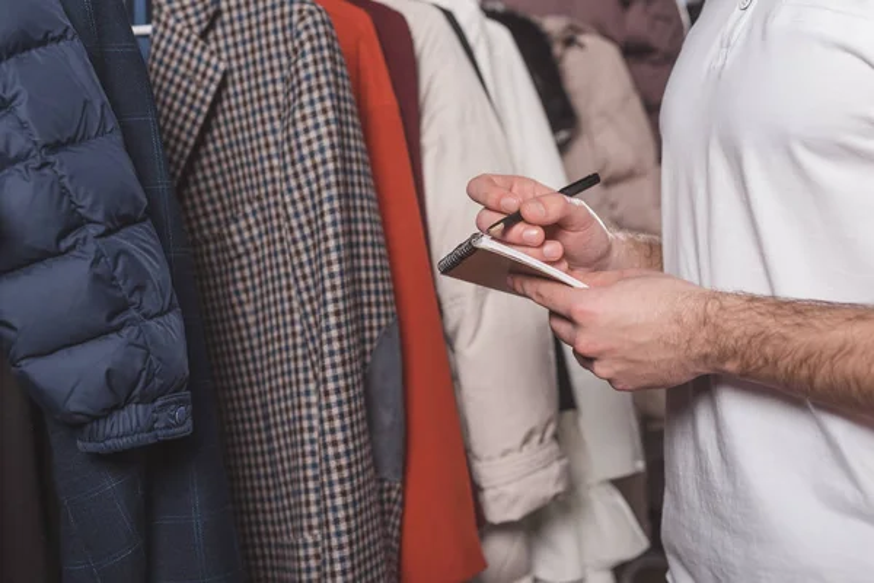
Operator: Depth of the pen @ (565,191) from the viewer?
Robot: about 1.28m
